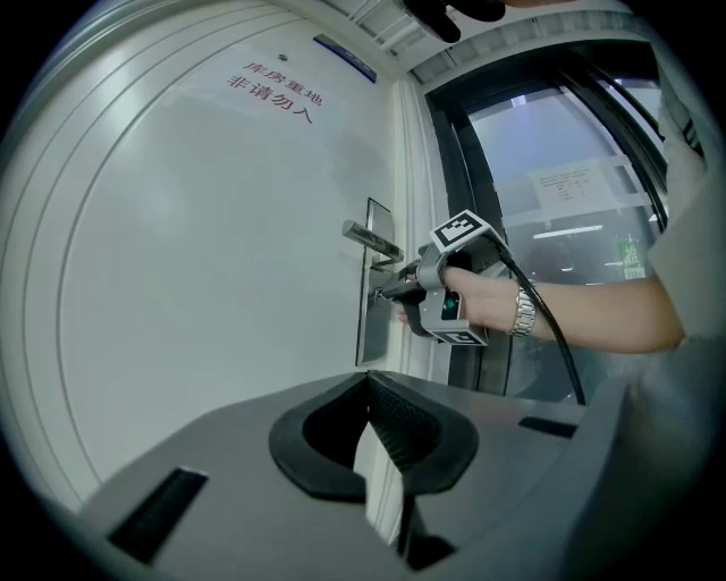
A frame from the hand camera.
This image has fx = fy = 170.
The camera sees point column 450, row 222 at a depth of 8.0 in.
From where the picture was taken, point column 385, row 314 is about 13.0 in away.
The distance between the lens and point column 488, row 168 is 22.8 in.
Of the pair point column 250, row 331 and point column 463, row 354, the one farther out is point column 463, row 354.
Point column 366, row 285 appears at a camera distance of 12.0 in.
